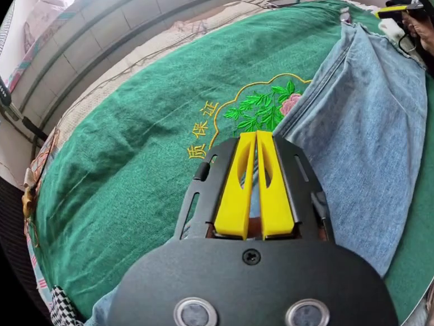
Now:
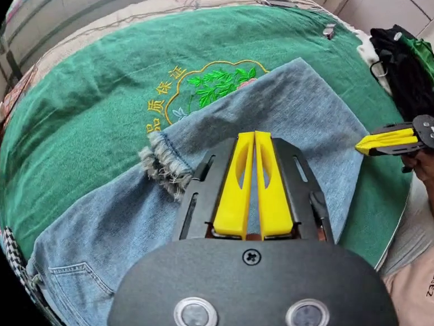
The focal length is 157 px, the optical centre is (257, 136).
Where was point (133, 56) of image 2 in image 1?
[156, 101]
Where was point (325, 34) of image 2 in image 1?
[343, 21]
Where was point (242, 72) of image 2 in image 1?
[279, 90]
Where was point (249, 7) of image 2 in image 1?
[258, 15]
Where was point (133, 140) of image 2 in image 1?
[183, 195]
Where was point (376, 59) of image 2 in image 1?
[401, 33]
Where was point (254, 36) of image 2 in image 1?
[277, 45]
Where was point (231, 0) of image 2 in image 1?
[238, 14]
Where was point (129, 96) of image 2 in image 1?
[164, 146]
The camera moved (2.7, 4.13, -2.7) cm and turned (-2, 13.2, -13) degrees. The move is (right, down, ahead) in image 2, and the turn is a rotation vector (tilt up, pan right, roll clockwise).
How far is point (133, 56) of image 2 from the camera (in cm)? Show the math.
Same point in image 1: (156, 101)
Lens distortion: too large to triangulate
Estimated depth ≈ 24.3 cm
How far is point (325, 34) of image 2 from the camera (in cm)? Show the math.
Same point in image 1: (343, 21)
Lens distortion: too large to triangulate
Estimated depth ≈ 53.7 cm
